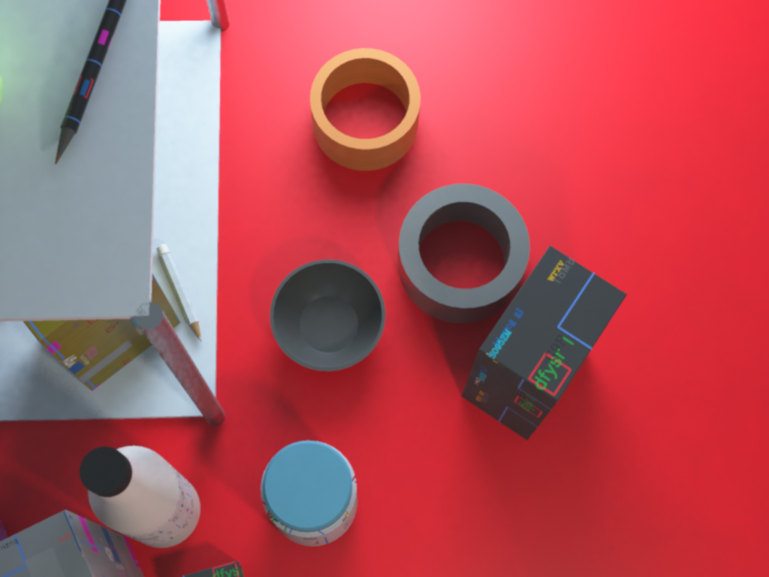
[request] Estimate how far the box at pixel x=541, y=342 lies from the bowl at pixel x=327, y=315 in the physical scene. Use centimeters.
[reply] 23.4 centimeters
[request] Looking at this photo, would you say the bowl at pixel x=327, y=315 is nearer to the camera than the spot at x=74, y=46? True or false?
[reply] false
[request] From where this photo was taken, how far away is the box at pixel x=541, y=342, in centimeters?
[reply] 84.9 centimeters
